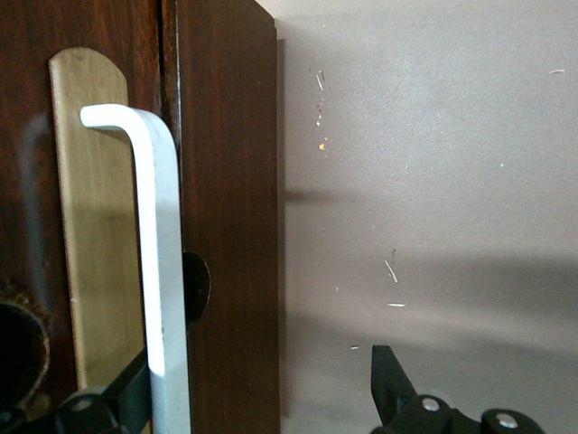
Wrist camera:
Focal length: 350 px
Input: What's the distance from my viewpoint to the handle bar at (x=163, y=270) in cm? Tell me briefly.
Output: 12.0 cm, roughly.
Input: Distance between the spot at pixel (x=65, y=170) and the handle bar at (x=163, y=270) please
Give it in cm. Tell me briefly.
Output: Close to 4.7 cm.
Input: Let me know the depth of the spot at pixel (x=65, y=170). Give it in cm. Tell me briefly.
Output: Roughly 11.7 cm.
Input: Between the spot at pixel (x=467, y=124) and the spot at pixel (x=157, y=127), which is further from where the shot was taken? Tell me briefly.
Output: The spot at pixel (x=467, y=124), it's more distant.
Input: How far away does the spot at pixel (x=529, y=221) sit from the point where this was shot in cm? Tell me briefly.
Output: Approximately 20.3 cm.
Input: Ranking the spot at pixel (x=222, y=279) and the spot at pixel (x=190, y=55) by distance from the camera, which comes out farther? Tell me briefly.
Output: I'd go with the spot at pixel (x=222, y=279).
Input: Is the spot at pixel (x=116, y=218) more distant from the camera than 20 cm? Answer yes or no.
Output: no
